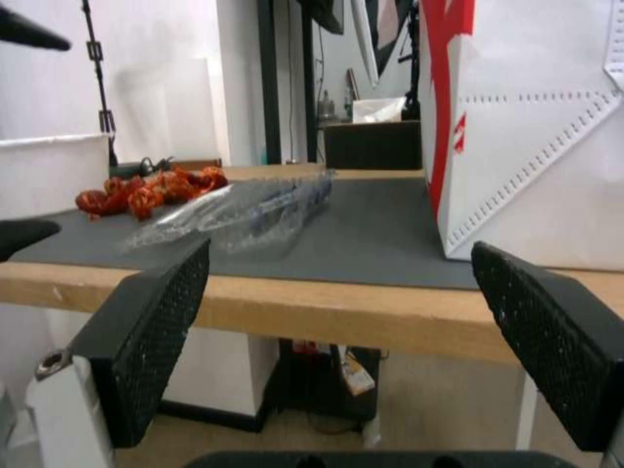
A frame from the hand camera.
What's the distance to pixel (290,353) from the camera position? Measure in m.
The camera is 1.311 meters from pixel (290,353).
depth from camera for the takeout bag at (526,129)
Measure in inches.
8.7 inches.
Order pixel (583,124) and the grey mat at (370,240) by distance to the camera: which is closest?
Pixel (583,124) is closest.
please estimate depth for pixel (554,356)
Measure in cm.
Looks like 7.9 centimeters.
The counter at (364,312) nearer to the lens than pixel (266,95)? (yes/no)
Yes
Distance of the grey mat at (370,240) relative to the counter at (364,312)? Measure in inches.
About 4.5 inches.
